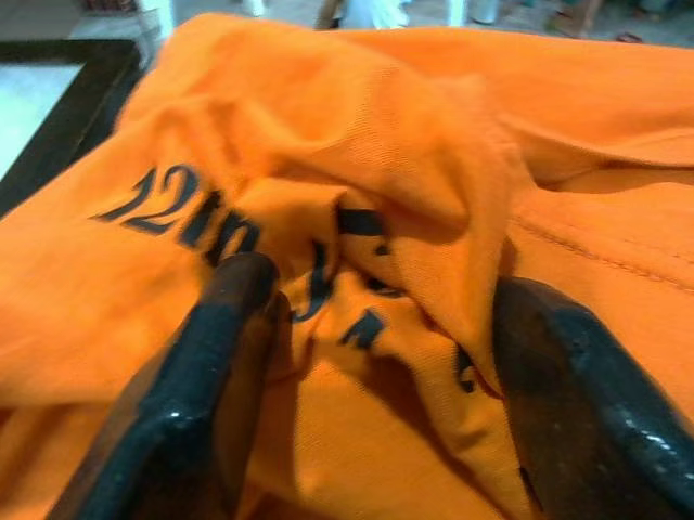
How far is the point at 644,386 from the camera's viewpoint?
0.198 feet

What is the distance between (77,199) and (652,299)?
14.9 cm

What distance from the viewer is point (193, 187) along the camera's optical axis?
0.112m

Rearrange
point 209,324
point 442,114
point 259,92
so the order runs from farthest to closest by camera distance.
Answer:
point 259,92 → point 442,114 → point 209,324

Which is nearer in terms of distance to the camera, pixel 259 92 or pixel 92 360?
pixel 92 360

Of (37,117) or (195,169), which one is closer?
(195,169)

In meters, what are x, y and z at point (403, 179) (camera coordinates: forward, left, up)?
(0.090, -0.011, 0.017)

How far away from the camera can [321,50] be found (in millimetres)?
110

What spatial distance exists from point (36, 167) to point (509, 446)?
2.030 ft

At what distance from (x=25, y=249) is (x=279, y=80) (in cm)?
7.6

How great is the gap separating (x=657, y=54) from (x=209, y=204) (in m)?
0.146

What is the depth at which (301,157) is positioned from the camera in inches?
3.93

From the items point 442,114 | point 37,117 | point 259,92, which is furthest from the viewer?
point 37,117

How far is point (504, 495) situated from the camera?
82mm

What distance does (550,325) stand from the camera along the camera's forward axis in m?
0.071

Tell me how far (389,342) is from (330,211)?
0.031 m

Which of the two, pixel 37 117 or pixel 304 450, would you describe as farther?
pixel 37 117

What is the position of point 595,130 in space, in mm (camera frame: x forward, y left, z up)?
(134, -75, 40)

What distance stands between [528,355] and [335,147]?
2.21 inches

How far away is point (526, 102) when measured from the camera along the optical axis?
0.142 meters

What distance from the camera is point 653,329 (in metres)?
0.096

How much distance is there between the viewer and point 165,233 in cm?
10.8

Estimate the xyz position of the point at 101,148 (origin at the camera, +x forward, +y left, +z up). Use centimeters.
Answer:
(12.7, 7.2, 3.2)
